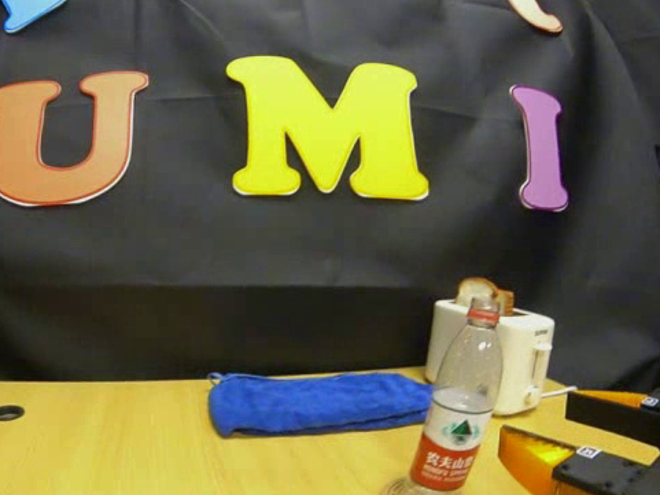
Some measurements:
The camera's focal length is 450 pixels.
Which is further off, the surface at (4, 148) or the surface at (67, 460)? surface at (4, 148)
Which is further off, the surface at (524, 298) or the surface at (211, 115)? surface at (524, 298)
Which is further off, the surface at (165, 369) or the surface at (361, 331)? surface at (361, 331)
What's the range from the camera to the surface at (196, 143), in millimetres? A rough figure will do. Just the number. 689
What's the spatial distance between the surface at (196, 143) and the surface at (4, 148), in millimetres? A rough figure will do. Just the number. 340
